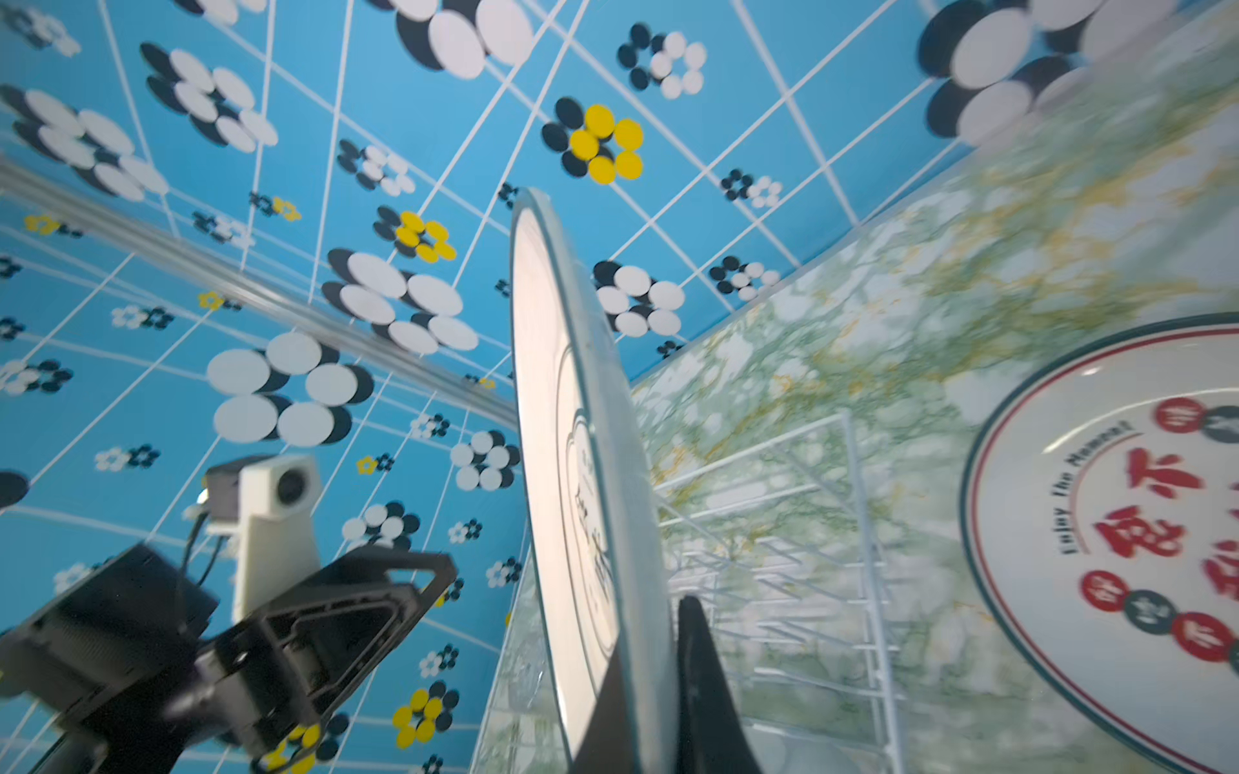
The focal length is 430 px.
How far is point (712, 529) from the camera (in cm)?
47.3
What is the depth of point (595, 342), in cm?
8.2
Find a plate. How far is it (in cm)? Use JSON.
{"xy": [1099, 495], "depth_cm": 23.8}
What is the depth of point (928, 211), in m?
0.423
